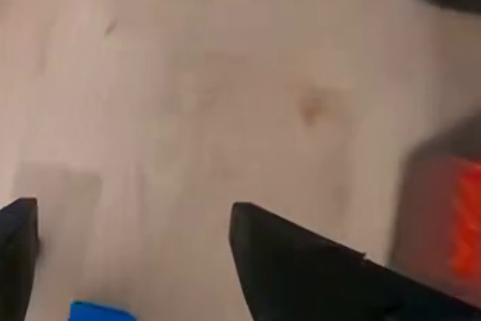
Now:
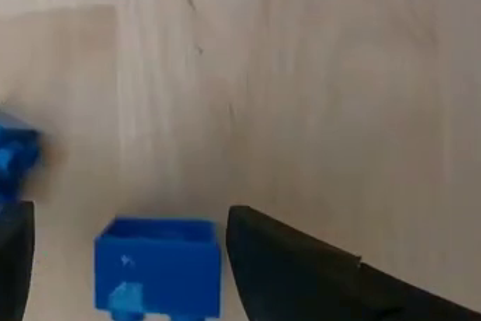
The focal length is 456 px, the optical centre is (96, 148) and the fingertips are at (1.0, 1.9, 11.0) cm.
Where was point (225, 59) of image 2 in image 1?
[155, 219]
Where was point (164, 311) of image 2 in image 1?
out of view
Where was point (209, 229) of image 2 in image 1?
[129, 315]
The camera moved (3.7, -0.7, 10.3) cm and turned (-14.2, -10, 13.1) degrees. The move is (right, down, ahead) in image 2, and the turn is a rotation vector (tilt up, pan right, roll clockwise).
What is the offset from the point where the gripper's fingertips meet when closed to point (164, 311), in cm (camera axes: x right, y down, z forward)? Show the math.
Match in image 1: out of view, so can't triangulate
Estimated depth ≈ 11.3 cm
Right of the camera = (x - centre x) * depth / focal length = (164 - 96) * 11.3 / 456 = 1.7 cm
Down from the camera = (y - centre y) * depth / focal length = (311 - 148) * 11.3 / 456 = 4.0 cm
From the fingertips = (right, down, depth) - fingertips = (1.7, 4.0, 11.3) - (1.0, 1.9, 11.0) = (0.7, 2.1, 0.3) cm
Would closing now pinch that exact spot? no
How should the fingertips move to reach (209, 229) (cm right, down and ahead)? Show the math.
Match in image 1: (129, 315)
Lens distortion: small
Corrected for the turn = (129, 315) rotated by (14.2, 10, -13.1) degrees = (231, 179)
Parallax in y = 179 - 229 = -50 px
Pixels from centre = 179 - 148 = 31 px
Depth = (focal length * move down - pixels from centre * move ahead) / parallax = (456 * (-0.7) - 31 * 10.3) / (-50) = (-319.2 - 319.3) / (-50) = -638.5 / (-50) = 12.8 cm
Right of the camera = (x - centre x) * depth / focal length = (209 - 96) * 12.8 / 456 = 3.2 cm
Down from the camera = (y - centre y) * depth / focal length = (229 - 148) * 12.8 / 456 = 2.3 cm
From the fingertips = (right, down, depth) - fingertips = (3.2, 2.3, 12.8) - (1.0, 1.9, 11.0) = (2.2, 0.4, 1.8) cm
Would closing now pinch that exact spot? no
